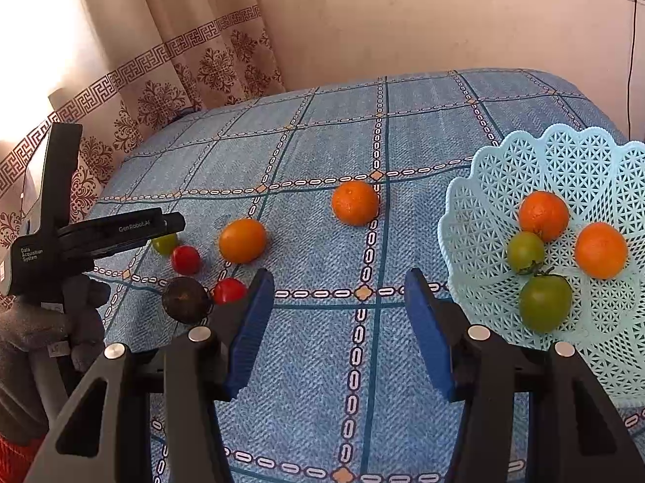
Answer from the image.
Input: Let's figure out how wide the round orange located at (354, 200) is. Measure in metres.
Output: 0.038 metres
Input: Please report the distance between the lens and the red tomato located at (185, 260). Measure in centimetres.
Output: 24.8 centimetres
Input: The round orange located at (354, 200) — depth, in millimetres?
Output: 241 millimetres
